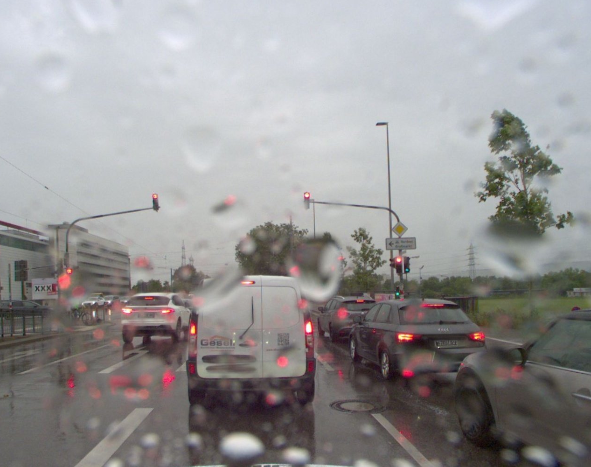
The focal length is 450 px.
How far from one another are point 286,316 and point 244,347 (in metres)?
0.68

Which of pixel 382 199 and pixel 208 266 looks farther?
pixel 382 199

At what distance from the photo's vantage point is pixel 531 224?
17396 mm

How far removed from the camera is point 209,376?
5.58 metres

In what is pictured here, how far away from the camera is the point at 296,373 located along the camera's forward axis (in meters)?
5.70

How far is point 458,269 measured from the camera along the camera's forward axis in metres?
23.1

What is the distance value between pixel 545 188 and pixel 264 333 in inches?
652

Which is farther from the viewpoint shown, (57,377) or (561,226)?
(57,377)

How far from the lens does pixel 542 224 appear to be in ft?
58.5

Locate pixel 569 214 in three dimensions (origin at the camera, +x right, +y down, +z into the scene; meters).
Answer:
(9.17, -0.54, 16.39)

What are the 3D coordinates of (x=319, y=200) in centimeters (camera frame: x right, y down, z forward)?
(116, -160, 2409)

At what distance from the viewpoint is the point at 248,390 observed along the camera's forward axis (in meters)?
5.53

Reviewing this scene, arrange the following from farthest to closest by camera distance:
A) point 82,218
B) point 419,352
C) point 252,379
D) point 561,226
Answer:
point 82,218 → point 561,226 → point 419,352 → point 252,379

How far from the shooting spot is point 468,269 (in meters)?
22.9

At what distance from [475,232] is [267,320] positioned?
19319 millimetres

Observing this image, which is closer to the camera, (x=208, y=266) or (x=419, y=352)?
(x=208, y=266)

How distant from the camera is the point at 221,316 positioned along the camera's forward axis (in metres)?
5.76

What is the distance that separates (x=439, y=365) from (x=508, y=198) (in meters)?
12.3

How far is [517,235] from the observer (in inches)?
676

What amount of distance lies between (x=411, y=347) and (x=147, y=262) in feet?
30.8

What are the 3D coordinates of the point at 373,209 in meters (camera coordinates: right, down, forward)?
(3.92, -1.12, 24.11)

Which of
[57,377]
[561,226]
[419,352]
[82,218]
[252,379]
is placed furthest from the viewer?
[82,218]

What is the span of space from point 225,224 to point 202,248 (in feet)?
1.44
